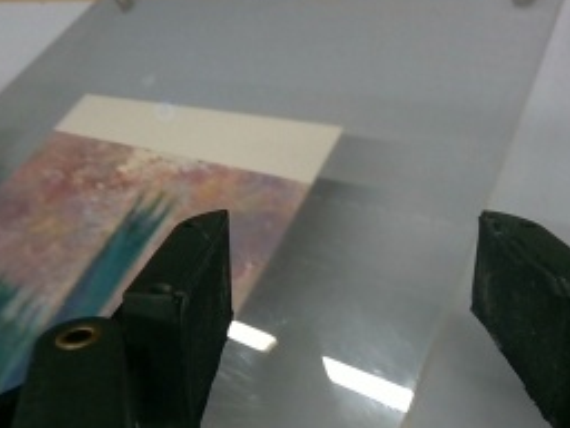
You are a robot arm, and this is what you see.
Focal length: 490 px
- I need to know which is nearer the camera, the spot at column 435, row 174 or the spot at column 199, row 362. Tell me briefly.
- The spot at column 199, row 362 is closer.
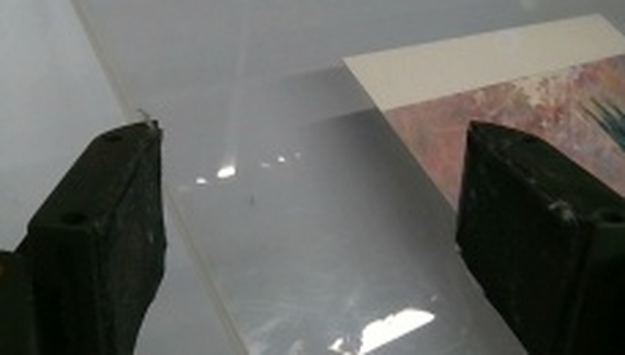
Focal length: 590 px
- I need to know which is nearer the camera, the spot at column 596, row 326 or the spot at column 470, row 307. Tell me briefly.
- The spot at column 596, row 326 is closer.
